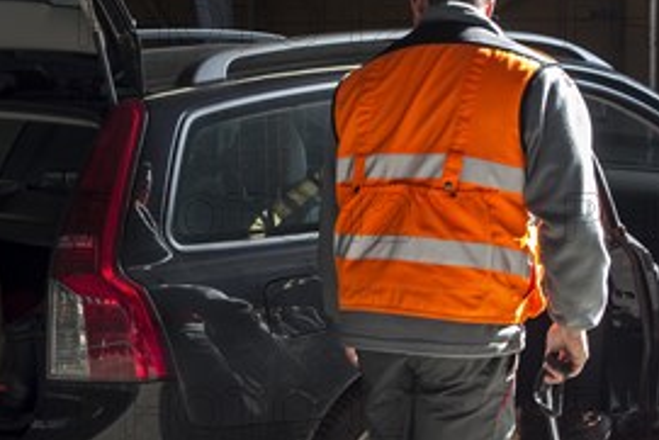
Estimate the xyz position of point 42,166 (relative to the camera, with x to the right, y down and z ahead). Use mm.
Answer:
(-888, -165, 4761)

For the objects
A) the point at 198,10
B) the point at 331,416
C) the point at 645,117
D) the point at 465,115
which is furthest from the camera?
the point at 198,10

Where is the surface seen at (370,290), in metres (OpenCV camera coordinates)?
(0.09, 0.16, 3.38)

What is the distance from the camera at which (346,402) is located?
12.9 feet

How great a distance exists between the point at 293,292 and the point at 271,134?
0.45m

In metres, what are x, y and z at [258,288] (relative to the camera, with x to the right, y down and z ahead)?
(-0.18, 0.17, 3.82)

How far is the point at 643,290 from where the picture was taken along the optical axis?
14.2ft

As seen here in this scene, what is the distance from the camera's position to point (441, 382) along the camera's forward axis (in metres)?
3.38

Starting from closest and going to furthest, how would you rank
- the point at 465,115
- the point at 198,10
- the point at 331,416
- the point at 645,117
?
the point at 465,115, the point at 331,416, the point at 645,117, the point at 198,10

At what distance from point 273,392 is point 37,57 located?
1.11 metres

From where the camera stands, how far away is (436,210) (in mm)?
3305

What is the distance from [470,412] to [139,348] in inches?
31.2

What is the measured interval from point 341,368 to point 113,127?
2.74ft

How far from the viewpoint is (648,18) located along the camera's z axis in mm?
13784

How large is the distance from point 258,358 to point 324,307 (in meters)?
0.23

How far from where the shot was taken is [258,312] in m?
3.80

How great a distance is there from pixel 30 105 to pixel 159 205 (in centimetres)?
57

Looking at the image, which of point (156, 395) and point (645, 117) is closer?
point (156, 395)

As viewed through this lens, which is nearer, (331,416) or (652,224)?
(331,416)

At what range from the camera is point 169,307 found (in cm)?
363

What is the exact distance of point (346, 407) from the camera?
3929 millimetres

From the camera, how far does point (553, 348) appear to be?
3.48 m

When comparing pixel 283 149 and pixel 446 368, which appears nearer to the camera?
pixel 446 368
